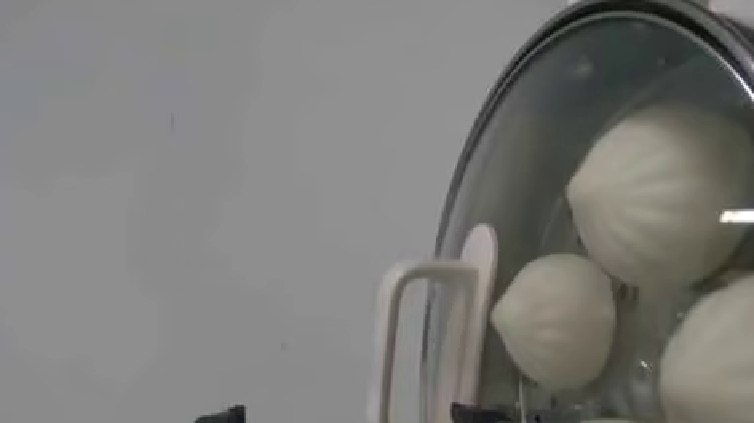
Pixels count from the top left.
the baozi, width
I'd estimate 67 millimetres.
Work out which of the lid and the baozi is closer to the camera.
The baozi, by the look of it.
